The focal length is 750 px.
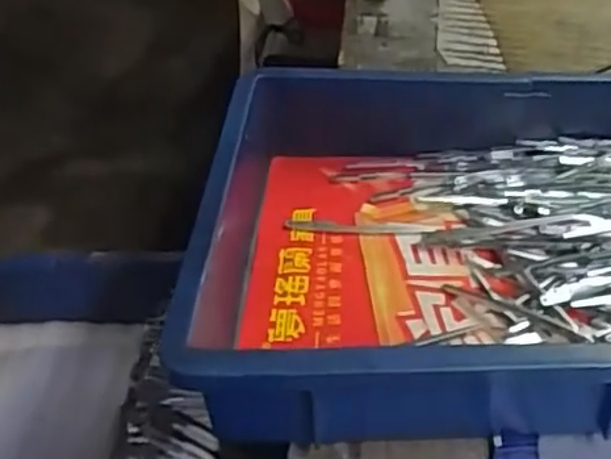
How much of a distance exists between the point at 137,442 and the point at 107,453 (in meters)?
0.073

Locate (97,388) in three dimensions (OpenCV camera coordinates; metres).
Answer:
(-0.166, 0.128, 0.669)

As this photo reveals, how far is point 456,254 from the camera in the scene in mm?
503

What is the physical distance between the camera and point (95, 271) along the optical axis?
2.251 ft

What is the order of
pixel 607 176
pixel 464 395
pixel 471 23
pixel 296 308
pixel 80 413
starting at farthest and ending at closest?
pixel 471 23
pixel 80 413
pixel 607 176
pixel 296 308
pixel 464 395

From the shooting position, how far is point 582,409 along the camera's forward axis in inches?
14.39

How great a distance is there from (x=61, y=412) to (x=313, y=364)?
38.1 centimetres

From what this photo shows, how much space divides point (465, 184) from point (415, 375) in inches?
9.66

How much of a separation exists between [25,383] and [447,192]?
1.267 feet

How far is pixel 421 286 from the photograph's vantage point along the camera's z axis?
0.483m

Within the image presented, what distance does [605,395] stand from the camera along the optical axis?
0.349 meters

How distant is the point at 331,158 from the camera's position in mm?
591

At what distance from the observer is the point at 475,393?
1.161 feet

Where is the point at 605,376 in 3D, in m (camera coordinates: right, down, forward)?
(0.138, 0.068, 0.336)

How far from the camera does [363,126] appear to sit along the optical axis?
59.1 cm

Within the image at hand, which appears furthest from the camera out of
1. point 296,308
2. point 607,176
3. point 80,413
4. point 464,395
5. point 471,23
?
point 471,23

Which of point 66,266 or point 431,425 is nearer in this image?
point 431,425

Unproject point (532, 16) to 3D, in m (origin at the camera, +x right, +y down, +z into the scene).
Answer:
(0.268, -0.251, 0.834)

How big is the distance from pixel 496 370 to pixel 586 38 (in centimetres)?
57.4

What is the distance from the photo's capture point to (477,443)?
0.396 meters

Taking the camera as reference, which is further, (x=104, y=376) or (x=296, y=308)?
(x=104, y=376)

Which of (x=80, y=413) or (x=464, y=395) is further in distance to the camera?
(x=80, y=413)

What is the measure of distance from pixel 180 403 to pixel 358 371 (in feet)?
0.901
